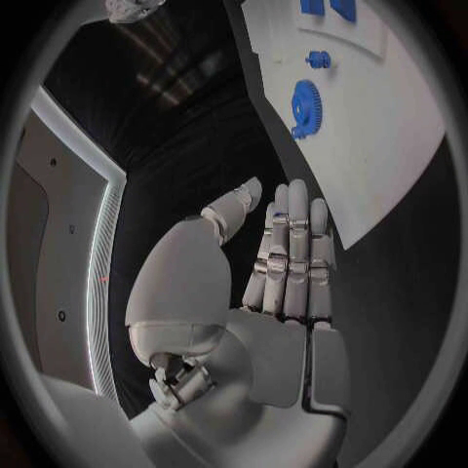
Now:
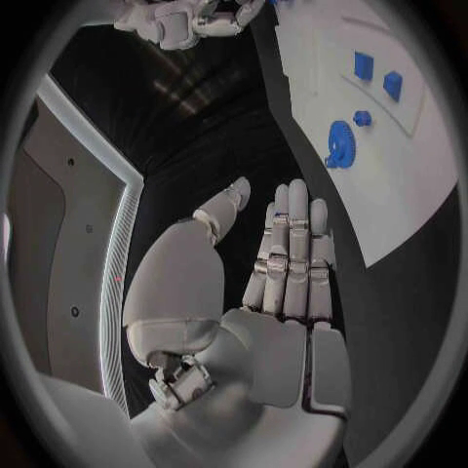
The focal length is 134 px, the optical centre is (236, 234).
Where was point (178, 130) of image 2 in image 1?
[160, 122]
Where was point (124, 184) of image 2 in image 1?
[106, 182]
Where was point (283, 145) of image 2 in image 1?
[265, 134]
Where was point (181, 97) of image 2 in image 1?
[164, 88]
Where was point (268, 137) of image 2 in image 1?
[250, 126]
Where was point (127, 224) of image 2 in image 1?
[109, 223]
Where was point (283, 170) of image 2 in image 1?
[265, 158]
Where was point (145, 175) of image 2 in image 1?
[128, 170]
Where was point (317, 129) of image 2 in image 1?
[284, 100]
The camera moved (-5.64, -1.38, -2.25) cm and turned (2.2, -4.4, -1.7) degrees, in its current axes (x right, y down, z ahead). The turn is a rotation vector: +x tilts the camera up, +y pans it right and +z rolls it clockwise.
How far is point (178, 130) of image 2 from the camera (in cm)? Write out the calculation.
Match in image 1: (160, 122)
Lens distortion: too large to triangulate
Estimated depth ~ 121.0 cm
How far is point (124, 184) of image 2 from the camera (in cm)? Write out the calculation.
Match in image 1: (106, 182)
Lens distortion: too large to triangulate
Estimated depth ~ 120.3 cm
